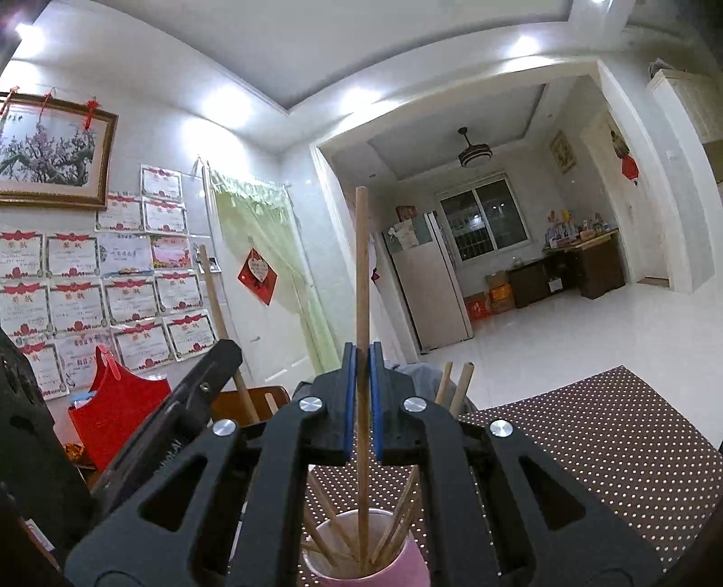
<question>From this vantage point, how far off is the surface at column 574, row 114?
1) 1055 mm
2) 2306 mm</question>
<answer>2)</answer>
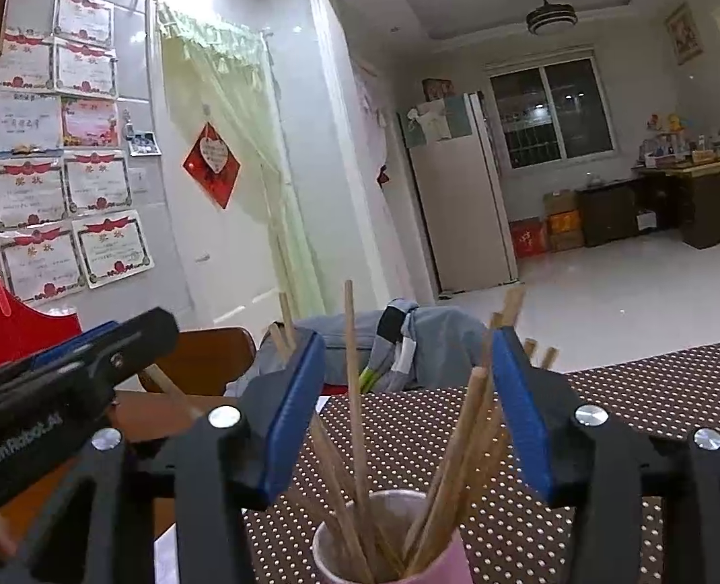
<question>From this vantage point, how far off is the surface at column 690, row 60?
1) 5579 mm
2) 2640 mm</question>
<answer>2)</answer>
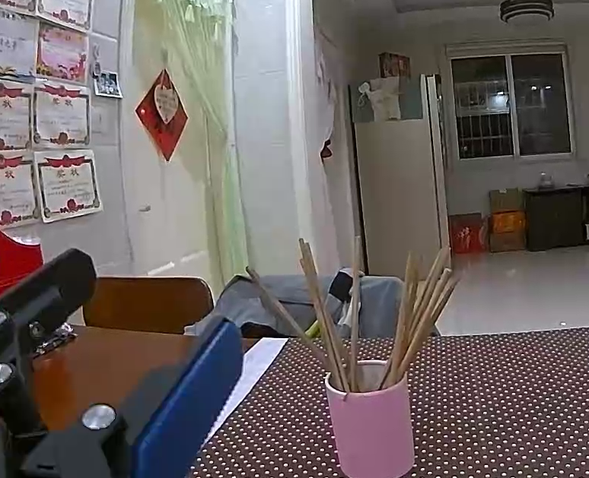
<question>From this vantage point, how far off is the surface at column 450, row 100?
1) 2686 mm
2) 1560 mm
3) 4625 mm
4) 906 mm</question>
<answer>3)</answer>
